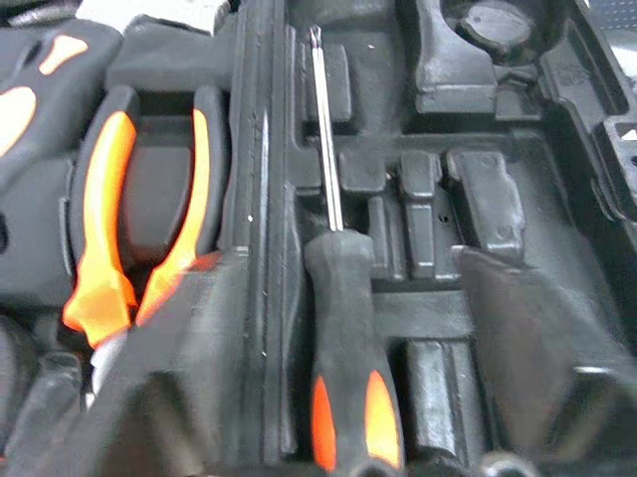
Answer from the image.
[INFO] the spot at pixel <370, 393> range from camera: 108 millimeters
[INFO] distance from the spot at pixel <76, 88> to the spot at pixel <253, 352>: 125 millimeters
[INFO] Euclidean the spot at pixel <149, 118>–the spot at pixel <155, 30>: 42 millimeters
[INFO] depth to the spot at pixel <149, 118>: 165 millimeters
[INFO] deeper of the spot at pixel <155, 30> and the spot at pixel <198, 238>: the spot at pixel <155, 30>
[INFO] depth at the spot at pixel <76, 88>: 153 millimeters
[INFO] camera range to the spot at pixel <253, 352>: 114 millimeters
[INFO] distance from camera to the spot at pixel <112, 223>: 135 millimeters
